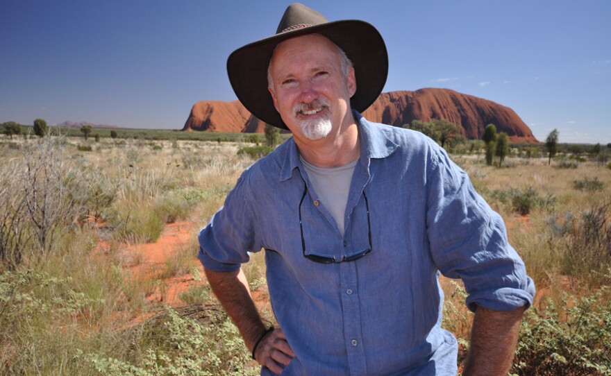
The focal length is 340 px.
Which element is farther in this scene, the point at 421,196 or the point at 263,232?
the point at 263,232

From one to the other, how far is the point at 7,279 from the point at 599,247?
6739 millimetres

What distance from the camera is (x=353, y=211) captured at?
1389 mm

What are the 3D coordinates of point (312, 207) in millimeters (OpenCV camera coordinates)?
(31, 82, 1474)

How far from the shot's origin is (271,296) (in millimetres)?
1683

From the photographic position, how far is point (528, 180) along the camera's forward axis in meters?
14.6

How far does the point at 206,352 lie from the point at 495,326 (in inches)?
85.0

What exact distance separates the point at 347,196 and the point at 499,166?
2536cm

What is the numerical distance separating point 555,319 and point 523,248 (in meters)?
2.45

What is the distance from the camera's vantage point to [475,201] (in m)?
1.27

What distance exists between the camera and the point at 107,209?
6352 mm

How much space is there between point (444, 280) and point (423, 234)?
331 centimetres

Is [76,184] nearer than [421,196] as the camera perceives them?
No

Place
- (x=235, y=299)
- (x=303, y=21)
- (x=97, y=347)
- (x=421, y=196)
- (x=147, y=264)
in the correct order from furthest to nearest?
1. (x=147, y=264)
2. (x=97, y=347)
3. (x=235, y=299)
4. (x=303, y=21)
5. (x=421, y=196)

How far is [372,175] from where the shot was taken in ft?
4.62

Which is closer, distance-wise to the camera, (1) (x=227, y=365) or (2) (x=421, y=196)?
(2) (x=421, y=196)

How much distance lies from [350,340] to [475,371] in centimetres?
47

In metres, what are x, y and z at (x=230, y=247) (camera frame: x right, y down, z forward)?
(-0.39, 0.31, 1.76)

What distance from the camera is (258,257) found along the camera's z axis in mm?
4645

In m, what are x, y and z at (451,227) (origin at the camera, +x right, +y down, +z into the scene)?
(0.54, 0.14, 1.26)

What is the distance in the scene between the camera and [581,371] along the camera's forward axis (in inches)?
91.7

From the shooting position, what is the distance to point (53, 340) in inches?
89.6

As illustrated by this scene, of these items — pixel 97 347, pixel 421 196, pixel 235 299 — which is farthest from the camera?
pixel 97 347
